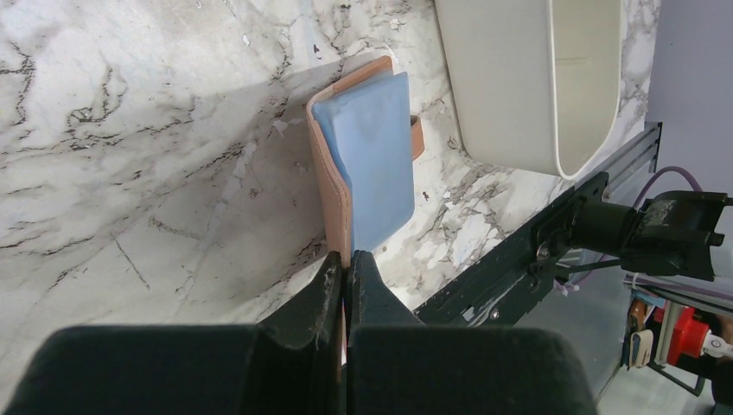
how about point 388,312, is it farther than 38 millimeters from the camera Yes.
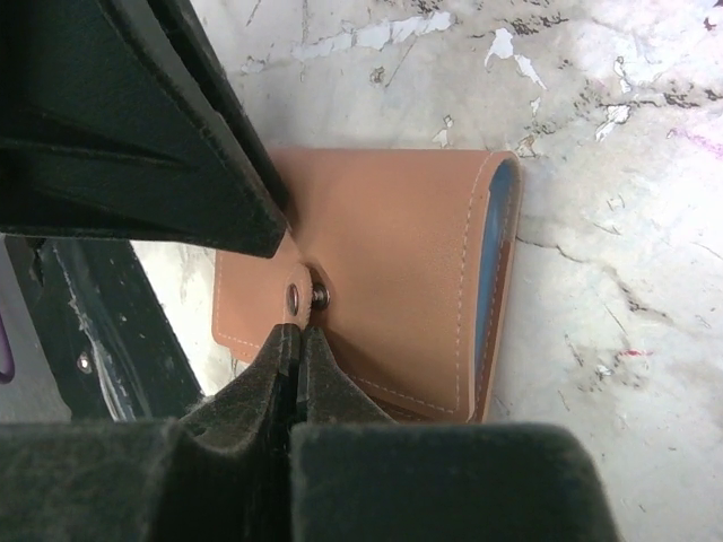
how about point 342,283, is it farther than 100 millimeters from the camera Yes.
